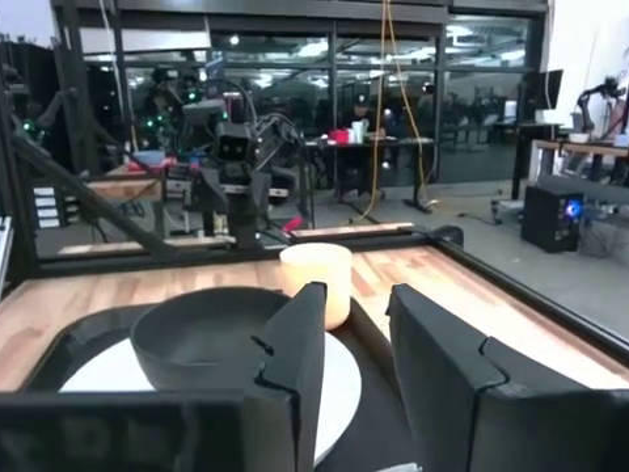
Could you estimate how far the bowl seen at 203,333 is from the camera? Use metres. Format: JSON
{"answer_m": 0.438}

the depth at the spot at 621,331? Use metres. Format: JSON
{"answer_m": 2.179}

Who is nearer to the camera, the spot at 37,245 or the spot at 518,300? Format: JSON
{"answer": "spot at 518,300"}

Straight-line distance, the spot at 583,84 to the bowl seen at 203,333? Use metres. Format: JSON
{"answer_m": 4.693}

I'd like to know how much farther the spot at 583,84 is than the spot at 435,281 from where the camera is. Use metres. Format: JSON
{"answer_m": 3.294}

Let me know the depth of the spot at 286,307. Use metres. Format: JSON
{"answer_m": 0.091}

